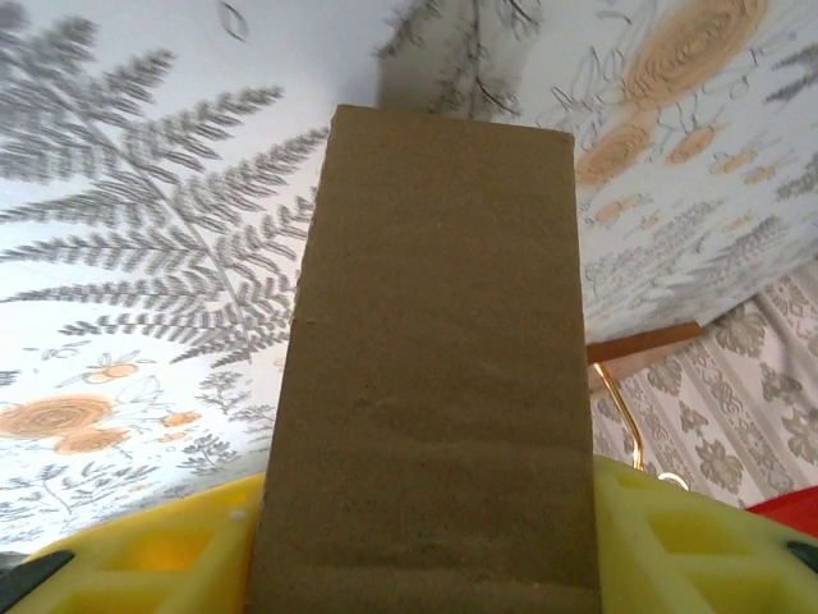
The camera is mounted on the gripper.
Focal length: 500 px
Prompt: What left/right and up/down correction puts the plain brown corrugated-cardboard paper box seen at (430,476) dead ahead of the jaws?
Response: 0.1 cm right and 1.4 cm up

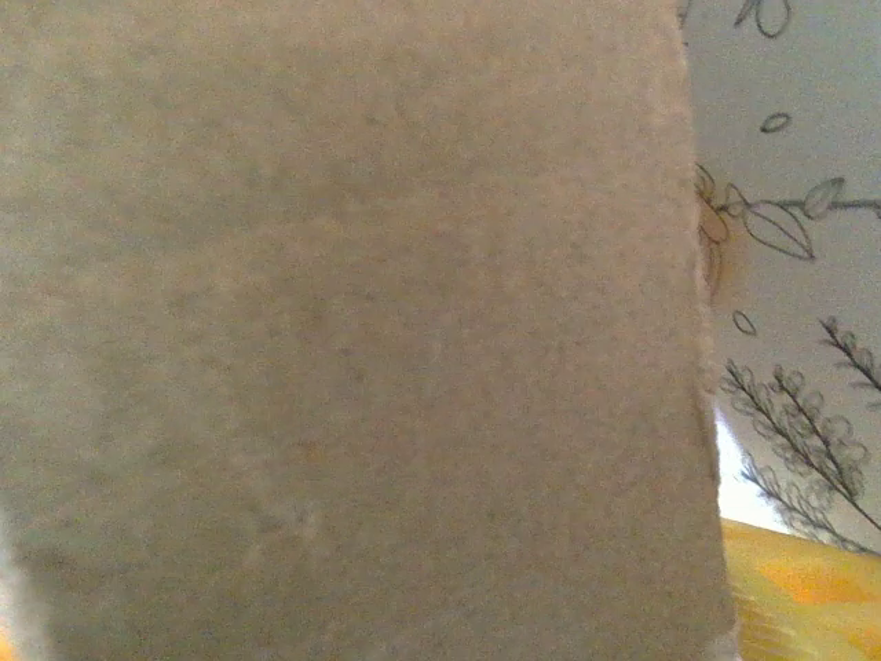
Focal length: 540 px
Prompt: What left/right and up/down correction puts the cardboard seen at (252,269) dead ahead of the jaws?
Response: 2.0 cm left and 5.5 cm up

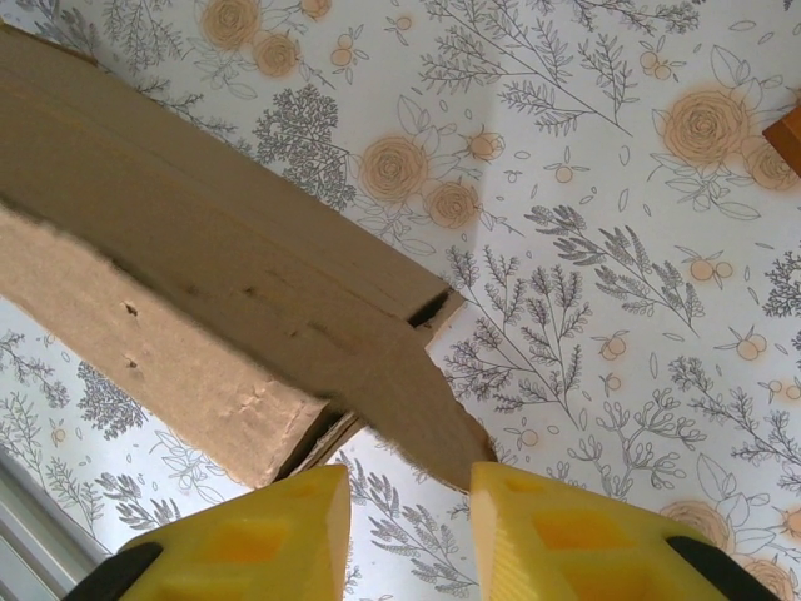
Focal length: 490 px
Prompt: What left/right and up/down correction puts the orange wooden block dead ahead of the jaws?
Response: 19.3 cm right and 4.4 cm up

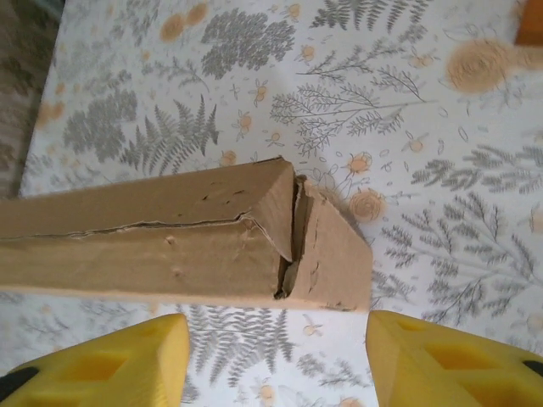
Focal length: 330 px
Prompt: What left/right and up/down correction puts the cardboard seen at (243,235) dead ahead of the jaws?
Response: 1.2 cm left and 1.1 cm up

